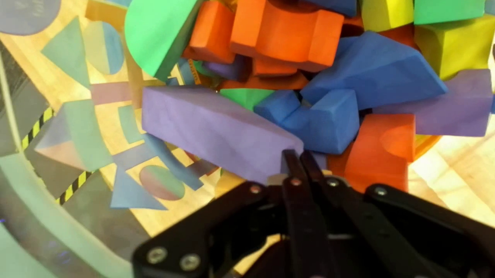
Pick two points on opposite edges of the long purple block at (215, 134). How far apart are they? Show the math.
Actual size ≈ 4.7 cm
Opposite edges: (204, 159), (232, 101)
Size in pixels = sqrt((232 - 204)^2 + (159 - 101)^2) = 64 px
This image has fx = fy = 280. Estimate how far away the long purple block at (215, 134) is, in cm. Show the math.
Depth = focal length * actual size / size in pixels = 280 * 4.7 / 64 = 20.6 cm
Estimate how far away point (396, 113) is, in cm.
18.0
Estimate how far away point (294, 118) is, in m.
0.18
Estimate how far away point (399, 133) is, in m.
0.17
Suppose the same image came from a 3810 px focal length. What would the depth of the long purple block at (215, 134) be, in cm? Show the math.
Depth = focal length * actual size / size in pixels = 3810 * 4.7 / 64 = 279.8 cm
